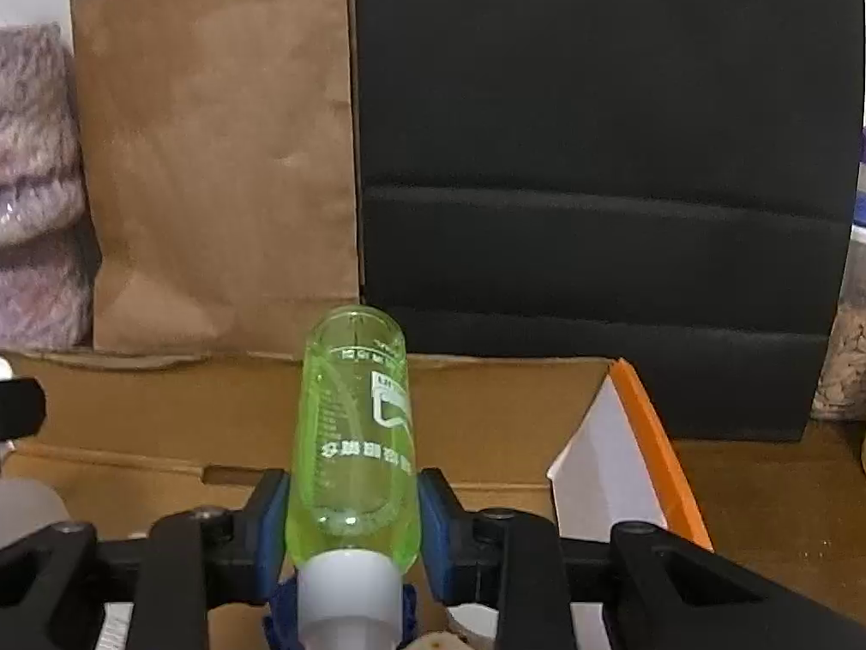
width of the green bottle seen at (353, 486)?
Probably around 26 mm.

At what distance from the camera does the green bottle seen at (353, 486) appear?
That's 125 mm.

